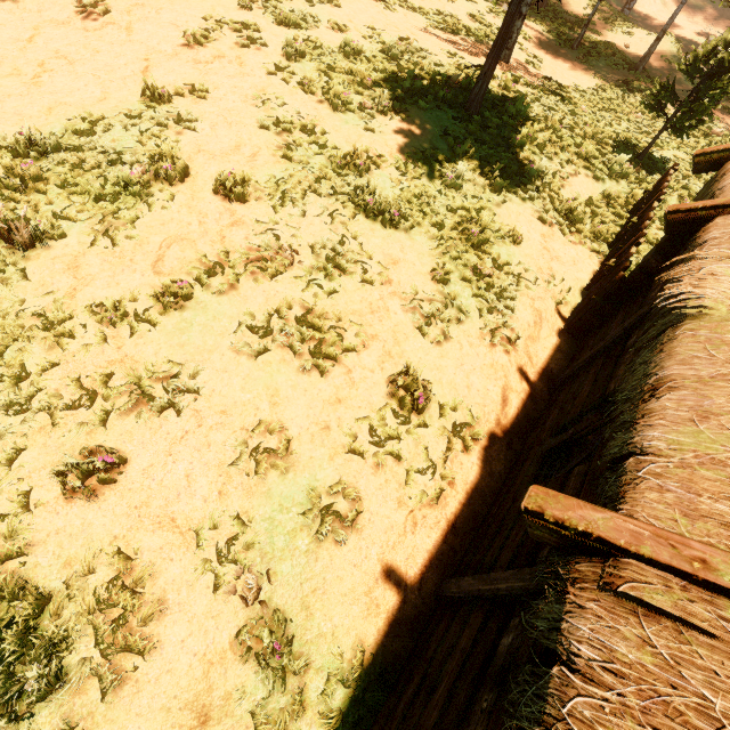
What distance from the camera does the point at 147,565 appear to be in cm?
371

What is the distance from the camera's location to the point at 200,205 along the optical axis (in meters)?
6.37

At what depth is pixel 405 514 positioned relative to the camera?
4.88 metres

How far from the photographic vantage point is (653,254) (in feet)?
19.0

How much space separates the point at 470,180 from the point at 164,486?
28.1 feet

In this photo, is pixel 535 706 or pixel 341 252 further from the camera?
pixel 341 252

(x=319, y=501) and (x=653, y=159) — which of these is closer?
(x=319, y=501)

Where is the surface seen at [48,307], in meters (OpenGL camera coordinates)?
(-4.30, 0.78, -4.96)

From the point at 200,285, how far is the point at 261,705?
5163mm

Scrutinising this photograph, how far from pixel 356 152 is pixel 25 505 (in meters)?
7.76

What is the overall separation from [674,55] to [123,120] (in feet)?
92.6

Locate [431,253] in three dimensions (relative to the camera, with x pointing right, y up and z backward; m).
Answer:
(1.30, 2.17, -7.12)

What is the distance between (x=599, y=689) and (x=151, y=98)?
10753 mm

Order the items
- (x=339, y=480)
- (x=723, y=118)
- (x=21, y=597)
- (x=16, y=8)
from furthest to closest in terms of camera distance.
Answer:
(x=723, y=118) → (x=16, y=8) → (x=339, y=480) → (x=21, y=597)

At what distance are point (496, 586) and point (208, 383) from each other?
4.02 meters

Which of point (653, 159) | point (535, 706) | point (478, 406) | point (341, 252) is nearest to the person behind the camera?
point (535, 706)

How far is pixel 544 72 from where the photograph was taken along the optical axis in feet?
52.1

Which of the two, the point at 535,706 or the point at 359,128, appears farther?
the point at 359,128

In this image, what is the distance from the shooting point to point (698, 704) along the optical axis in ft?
4.10

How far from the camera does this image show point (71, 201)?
5.92 meters

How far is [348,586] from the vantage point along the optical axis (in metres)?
4.31

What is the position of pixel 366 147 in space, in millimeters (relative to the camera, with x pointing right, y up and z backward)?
(38, 4790, -8047)

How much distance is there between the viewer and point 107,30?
9.00 meters
